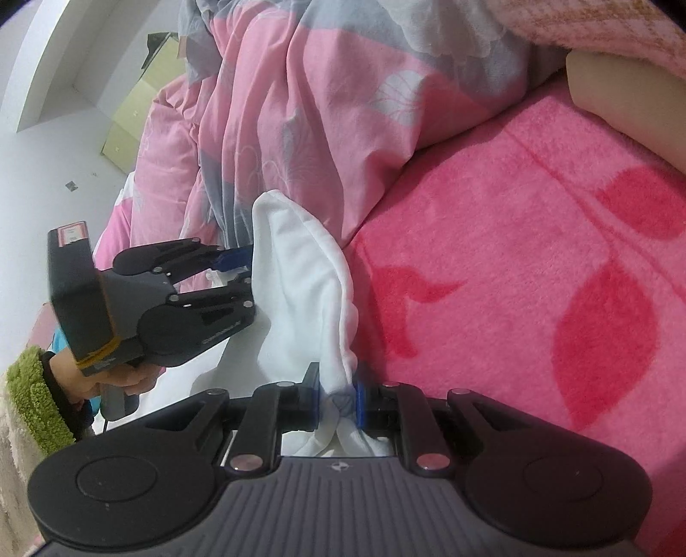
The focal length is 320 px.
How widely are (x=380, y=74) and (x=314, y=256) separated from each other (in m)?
0.154

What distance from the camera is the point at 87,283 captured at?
14.4cm

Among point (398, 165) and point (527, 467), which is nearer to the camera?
point (527, 467)

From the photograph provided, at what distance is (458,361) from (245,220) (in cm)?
23.4

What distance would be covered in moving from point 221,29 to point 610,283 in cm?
49.3

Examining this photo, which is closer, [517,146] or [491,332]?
[491,332]

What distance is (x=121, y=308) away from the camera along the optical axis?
0.193 meters

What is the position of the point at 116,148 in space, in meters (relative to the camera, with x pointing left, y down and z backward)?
(1.624, -1.053, -1.735)

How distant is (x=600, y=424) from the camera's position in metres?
0.062

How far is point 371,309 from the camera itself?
0.182 meters

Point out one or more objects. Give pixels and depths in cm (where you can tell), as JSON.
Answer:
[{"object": "pink fleece blanket", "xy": [514, 258], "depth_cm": 12.4}, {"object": "fuzzy green cuff", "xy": [34, 394]}, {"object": "bunched pink-and-grey quilt", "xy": [291, 106], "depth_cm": 22.8}]

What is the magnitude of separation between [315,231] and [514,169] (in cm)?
12.1

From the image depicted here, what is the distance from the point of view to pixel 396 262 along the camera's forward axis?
191mm

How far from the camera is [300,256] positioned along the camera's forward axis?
167mm

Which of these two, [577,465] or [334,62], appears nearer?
[577,465]

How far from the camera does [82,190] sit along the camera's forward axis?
157.2 cm

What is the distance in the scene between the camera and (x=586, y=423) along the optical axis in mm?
65

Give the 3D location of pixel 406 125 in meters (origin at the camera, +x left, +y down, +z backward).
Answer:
(-0.049, -0.123, -0.209)
